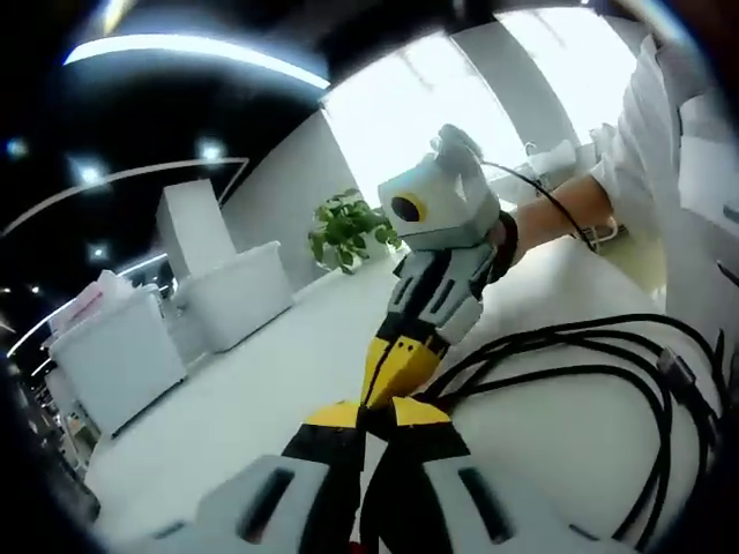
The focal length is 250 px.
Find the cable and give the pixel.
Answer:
(602, 369)

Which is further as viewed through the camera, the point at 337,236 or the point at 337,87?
the point at 337,87

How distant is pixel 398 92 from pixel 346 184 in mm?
1228

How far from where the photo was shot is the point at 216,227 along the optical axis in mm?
2530

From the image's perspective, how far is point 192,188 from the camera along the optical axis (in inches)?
89.77

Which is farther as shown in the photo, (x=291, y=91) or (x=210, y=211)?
(x=210, y=211)

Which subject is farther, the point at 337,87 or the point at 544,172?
the point at 337,87

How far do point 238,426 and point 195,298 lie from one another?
514mm

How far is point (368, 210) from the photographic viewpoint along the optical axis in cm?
93.3

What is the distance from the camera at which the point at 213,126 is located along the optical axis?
192.4 centimetres

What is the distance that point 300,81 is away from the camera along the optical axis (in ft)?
6.492

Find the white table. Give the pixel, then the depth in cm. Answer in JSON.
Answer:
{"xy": [266, 404], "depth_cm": 22.3}

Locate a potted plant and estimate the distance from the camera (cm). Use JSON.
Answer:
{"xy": [346, 231], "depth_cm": 91.3}

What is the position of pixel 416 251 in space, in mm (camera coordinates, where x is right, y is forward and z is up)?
(34, 209, 26)

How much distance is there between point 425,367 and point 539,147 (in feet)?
8.083

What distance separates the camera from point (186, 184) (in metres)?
2.210

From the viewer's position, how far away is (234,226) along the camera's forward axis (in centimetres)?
379.9

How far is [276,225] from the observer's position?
330.6cm

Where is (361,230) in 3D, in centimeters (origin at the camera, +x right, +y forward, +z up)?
(-6.0, 92.7, 19.6)

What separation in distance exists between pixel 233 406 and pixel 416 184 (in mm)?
320
